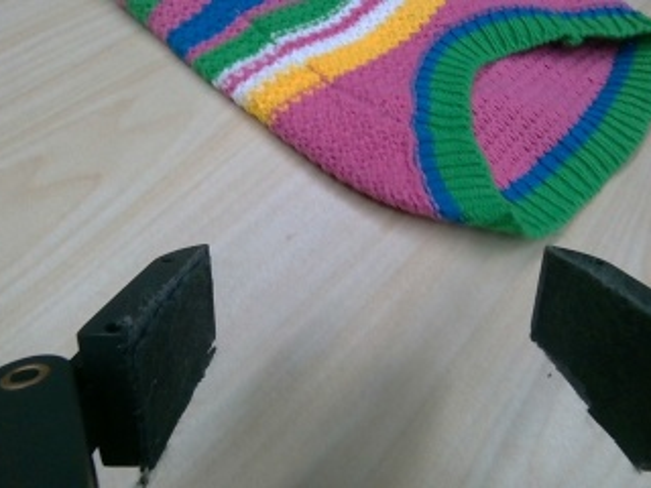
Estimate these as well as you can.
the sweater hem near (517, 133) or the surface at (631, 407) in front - The surface at (631, 407)
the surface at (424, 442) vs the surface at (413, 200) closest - The surface at (424, 442)
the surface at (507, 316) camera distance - 14.0 cm
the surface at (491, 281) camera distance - 14.5 cm
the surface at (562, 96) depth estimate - 17.7 cm
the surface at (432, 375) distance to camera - 13.1 cm
